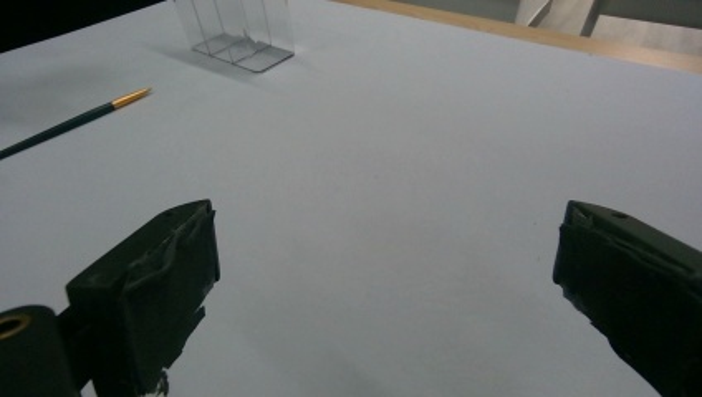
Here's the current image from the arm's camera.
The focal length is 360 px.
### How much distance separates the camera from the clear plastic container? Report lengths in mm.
364 mm

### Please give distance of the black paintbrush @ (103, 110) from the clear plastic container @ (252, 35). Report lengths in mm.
159 mm

